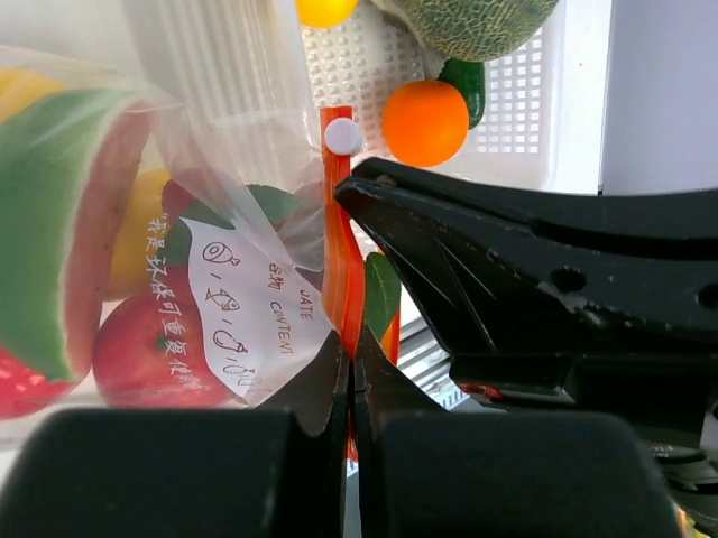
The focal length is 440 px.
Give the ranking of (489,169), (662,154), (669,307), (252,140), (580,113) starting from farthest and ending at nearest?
(662,154) > (580,113) > (489,169) > (252,140) > (669,307)

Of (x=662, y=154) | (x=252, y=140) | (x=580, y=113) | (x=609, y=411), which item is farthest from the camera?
(x=662, y=154)

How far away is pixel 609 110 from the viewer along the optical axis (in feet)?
2.238

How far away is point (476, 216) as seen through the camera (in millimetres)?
138

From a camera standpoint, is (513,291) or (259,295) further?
(259,295)

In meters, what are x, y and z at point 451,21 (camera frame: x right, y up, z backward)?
(0.062, 0.173, -0.298)

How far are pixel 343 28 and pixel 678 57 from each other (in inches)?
20.10

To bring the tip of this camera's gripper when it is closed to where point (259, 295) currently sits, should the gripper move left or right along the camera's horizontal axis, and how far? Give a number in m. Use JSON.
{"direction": "left", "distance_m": 0.038}

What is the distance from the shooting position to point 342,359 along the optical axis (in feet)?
0.348

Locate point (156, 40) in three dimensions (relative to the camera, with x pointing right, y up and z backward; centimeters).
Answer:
(-14.4, 16.5, -30.6)

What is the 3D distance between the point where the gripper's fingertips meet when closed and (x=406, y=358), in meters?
0.403

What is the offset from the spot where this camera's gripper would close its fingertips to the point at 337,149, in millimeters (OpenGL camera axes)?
(-7, 65, -14)

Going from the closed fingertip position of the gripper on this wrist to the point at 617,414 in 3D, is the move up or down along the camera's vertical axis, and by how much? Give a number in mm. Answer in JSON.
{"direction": "down", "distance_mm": 22}

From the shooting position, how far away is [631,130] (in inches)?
26.57

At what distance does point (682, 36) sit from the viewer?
58.4 centimetres

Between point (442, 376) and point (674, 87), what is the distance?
522 millimetres

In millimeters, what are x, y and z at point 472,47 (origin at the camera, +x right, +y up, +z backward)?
(81, 163, -314)

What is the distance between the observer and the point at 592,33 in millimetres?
561

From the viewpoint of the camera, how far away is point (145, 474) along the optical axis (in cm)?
3.1

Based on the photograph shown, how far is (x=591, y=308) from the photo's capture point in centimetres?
11.5

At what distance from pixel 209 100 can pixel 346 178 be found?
235 millimetres

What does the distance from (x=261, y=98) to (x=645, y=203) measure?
30.8 centimetres

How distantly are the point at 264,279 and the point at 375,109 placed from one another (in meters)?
0.291

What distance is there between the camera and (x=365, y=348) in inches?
4.53

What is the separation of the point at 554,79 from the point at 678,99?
1.193 ft

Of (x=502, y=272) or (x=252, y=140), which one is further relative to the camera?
(x=252, y=140)

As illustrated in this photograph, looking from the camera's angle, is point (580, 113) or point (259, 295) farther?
point (580, 113)
